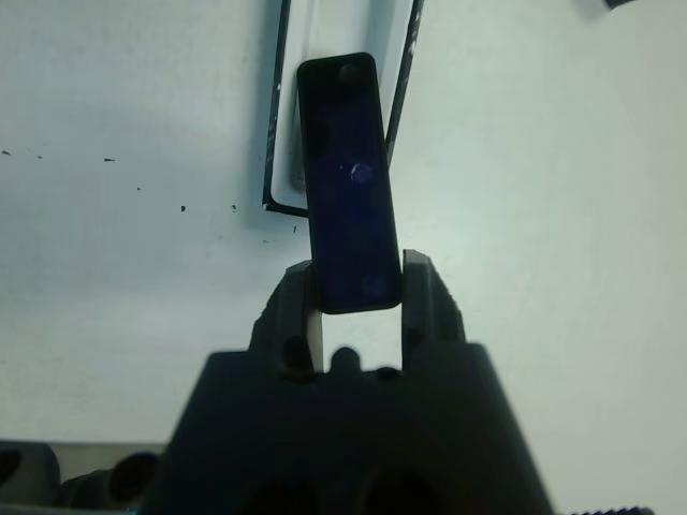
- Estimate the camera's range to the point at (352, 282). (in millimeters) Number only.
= 109
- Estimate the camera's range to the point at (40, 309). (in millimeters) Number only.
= 151
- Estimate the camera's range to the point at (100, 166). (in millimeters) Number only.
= 138
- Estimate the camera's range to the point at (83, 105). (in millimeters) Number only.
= 129
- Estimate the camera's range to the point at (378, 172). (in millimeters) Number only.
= 110
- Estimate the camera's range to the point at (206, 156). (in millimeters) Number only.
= 148
